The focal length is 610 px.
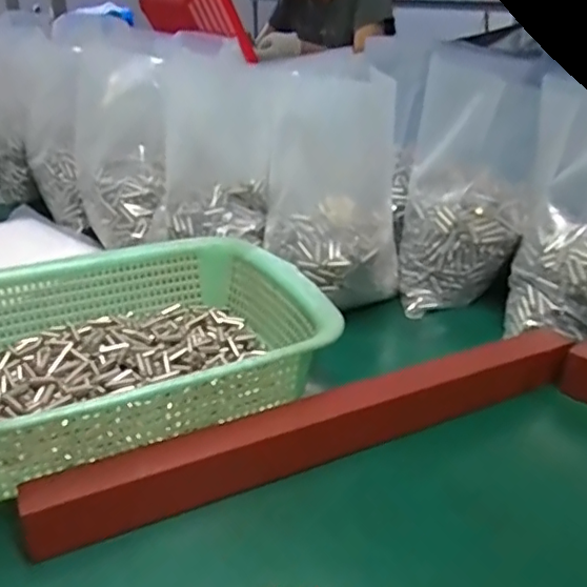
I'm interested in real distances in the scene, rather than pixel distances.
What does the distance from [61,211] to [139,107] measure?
18.2cm

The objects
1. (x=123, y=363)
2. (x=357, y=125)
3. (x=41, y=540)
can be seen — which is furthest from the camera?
(x=357, y=125)

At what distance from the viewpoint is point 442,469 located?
55.1 cm

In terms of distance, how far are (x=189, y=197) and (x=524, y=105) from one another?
0.309 meters

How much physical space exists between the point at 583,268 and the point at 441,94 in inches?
7.60

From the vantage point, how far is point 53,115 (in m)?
0.764

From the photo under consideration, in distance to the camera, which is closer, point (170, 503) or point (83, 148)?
point (170, 503)

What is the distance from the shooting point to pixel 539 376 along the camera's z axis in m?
0.462

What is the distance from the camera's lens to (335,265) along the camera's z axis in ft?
1.732

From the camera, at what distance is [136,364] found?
1.424 feet

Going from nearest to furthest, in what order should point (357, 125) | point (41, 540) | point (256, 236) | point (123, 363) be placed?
point (41, 540)
point (123, 363)
point (357, 125)
point (256, 236)

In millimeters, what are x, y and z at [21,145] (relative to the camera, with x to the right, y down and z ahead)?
(-349, -190, 775)

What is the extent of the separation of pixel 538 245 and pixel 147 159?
409 mm

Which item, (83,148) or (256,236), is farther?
(83,148)

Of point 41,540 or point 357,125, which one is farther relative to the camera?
point 357,125

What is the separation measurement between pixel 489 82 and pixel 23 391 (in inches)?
16.85

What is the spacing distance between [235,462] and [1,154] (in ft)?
2.003

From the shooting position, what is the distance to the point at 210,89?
22.01 inches

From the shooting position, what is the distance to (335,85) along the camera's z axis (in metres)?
0.506

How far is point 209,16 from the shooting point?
1.189 m

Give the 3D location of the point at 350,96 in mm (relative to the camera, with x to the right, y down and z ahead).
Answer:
(47, -162, 507)

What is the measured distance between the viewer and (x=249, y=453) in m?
0.370

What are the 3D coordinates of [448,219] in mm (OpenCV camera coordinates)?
(139, -66, 553)
